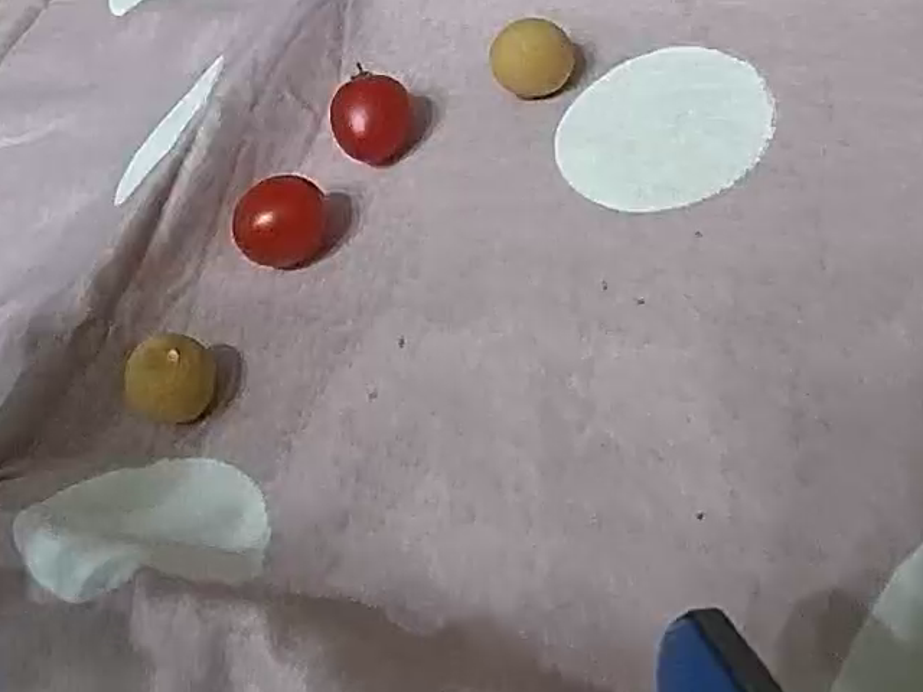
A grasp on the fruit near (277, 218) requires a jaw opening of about 3.0 centimeters.
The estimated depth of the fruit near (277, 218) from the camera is 26.8 centimeters.
